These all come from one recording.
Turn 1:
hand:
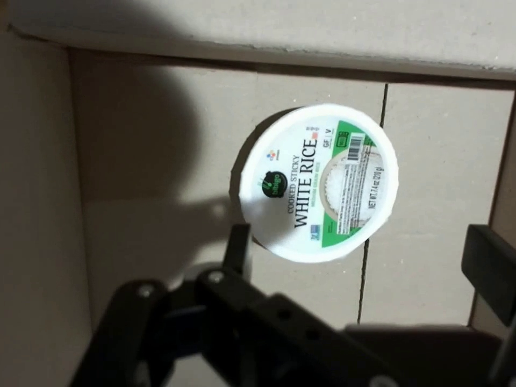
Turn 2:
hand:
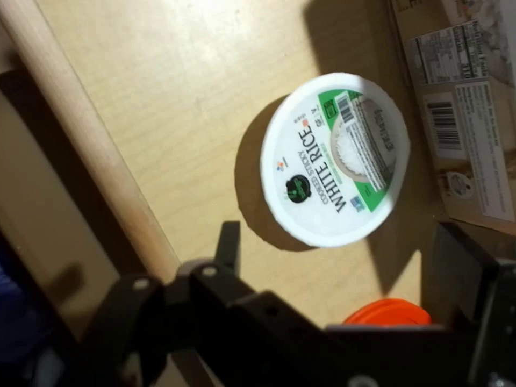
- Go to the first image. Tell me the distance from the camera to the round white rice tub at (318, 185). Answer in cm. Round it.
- roughly 33 cm
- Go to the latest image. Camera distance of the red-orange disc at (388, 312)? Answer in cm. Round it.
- roughly 39 cm
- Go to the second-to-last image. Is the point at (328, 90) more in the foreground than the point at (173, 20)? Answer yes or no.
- no
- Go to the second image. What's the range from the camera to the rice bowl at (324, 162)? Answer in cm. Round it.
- roughly 32 cm
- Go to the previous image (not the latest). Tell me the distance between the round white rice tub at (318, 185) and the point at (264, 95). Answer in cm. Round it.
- roughly 9 cm
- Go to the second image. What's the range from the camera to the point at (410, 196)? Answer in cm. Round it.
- roughly 38 cm
